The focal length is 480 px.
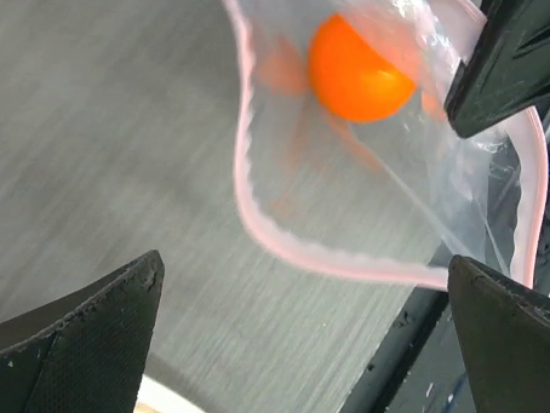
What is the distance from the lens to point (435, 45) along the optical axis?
179 mm

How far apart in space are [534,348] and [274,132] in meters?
0.320

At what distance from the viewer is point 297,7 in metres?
0.389

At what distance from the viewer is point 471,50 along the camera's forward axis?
0.561ft

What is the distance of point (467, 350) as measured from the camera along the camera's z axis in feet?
0.422

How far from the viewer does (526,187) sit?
0.646 ft

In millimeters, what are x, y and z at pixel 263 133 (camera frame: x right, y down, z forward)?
(-9, -59, 389)

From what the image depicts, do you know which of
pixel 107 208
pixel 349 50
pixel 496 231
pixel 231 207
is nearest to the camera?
pixel 349 50

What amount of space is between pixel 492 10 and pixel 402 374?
35.8cm

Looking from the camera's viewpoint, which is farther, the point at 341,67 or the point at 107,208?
the point at 107,208

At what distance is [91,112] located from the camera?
35.3cm

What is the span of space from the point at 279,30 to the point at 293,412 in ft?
1.035

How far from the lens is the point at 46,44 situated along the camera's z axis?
1.131 feet

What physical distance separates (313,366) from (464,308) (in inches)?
11.59

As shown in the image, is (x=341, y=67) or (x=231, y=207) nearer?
(x=341, y=67)

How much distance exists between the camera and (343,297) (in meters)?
0.412

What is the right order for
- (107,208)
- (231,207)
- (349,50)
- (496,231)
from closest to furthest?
1. (349,50)
2. (107,208)
3. (231,207)
4. (496,231)

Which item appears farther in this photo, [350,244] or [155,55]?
[350,244]

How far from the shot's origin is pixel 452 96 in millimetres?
181

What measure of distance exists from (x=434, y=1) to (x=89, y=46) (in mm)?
269

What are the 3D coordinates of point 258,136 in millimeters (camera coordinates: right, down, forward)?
(-12, -57, 388)

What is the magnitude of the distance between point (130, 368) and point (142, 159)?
0.256 metres

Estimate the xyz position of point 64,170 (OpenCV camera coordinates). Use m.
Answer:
(-0.147, -0.026, 0.348)
